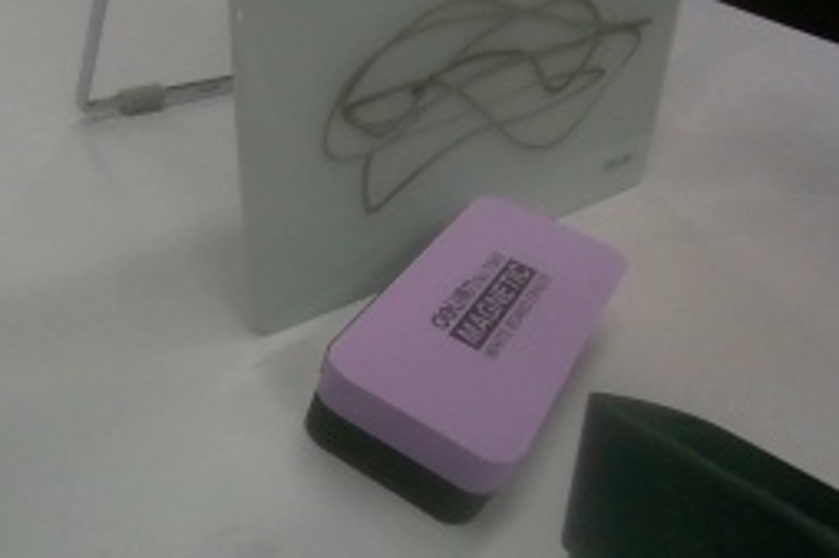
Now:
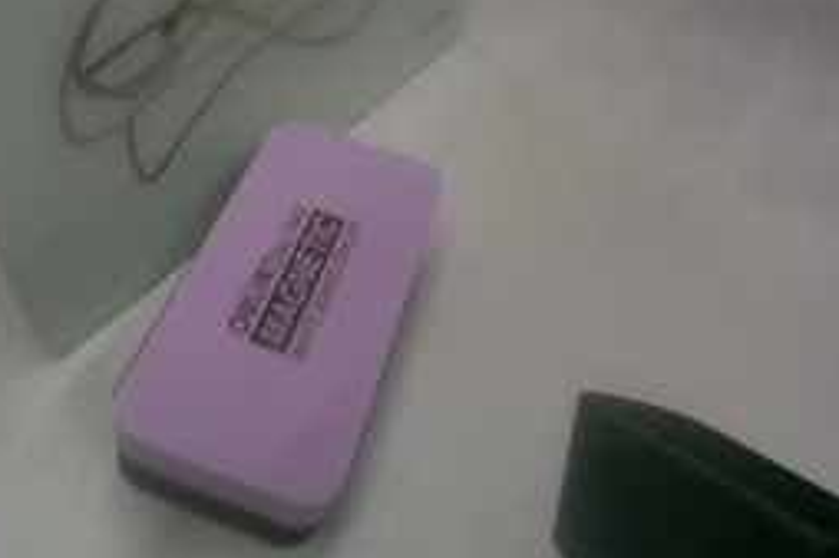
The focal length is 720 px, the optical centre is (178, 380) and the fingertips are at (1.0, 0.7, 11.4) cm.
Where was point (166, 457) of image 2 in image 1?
[368, 401]
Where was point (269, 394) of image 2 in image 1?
[464, 373]
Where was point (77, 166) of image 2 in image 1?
[323, 177]
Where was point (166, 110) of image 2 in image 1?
[398, 157]
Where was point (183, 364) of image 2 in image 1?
[390, 337]
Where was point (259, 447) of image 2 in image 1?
[454, 406]
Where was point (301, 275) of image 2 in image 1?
[496, 300]
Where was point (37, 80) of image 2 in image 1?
[316, 99]
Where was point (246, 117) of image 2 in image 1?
[454, 187]
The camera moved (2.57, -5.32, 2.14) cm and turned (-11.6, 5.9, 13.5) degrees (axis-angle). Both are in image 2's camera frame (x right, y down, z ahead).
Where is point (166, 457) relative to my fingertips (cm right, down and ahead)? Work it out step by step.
Same point in image 1: (368, 401)
Lens distortion: small
Corrected for the turn = (368, 401) rotated by (11.6, -5.9, -13.5) degrees = (276, 220)
Shift in y = 220 - 457 = -237 px
Pixels from centre = 220 - 380 = -160 px
Depth = (focal length × move down - pixels from centre × move ahead) / shift = (720 × (-5.32) - (-160) × 2.14) / (-237) = (-3830.4 - (-342.4)) / (-237) = -3488 / (-237) = 14.7 cm
Right of the camera = (x - centre x) × depth / focal length = (166 - 178) × 14.7 / 720 = -0.2 cm
Down from the camera = (y - centre y) × depth / focal length = (457 - 380) × 14.7 / 720 = 1.6 cm
From the fingertips = (right, down, depth) - fingertips = (-0.2, 1.6, 14.7) - (1.0, 0.7, 11.4) = (-1.2, 0.9, 3.3) cm
If I closed now, would that point be between the fingertips? no
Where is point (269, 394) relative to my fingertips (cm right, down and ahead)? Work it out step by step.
Same point in image 1: (464, 373)
Lens distortion: small
Corrected for the turn = (464, 373) rotated by (11.6, -5.9, -13.5) degrees = (363, 170)
Shift in y = 170 - 394 = -224 px
Pixels from centre = 170 - 380 = -210 px
Depth = (focal length × move down - pixels from centre × move ahead) / shift = (720 × (-5.32) - (-210) × 2.14) / (-224) = (-3830.4 - (-449.4)) / (-224) = -3381 / (-224) = 15.1 cm
Right of the camera = (x - centre x) × depth / focal length = (269 - 178) × 15.1 / 720 = 1.9 cm
Down from the camera = (y - centre y) × depth / focal length = (394 - 380) × 15.1 / 720 = 0.3 cm
From the fingertips = (right, down, depth) - fingertips = (1.9, 0.3, 15.1) - (1.0, 0.7, 11.4) = (0.9, -0.4, 3.7) cm
If I closed now, would that point be between the fingertips? no
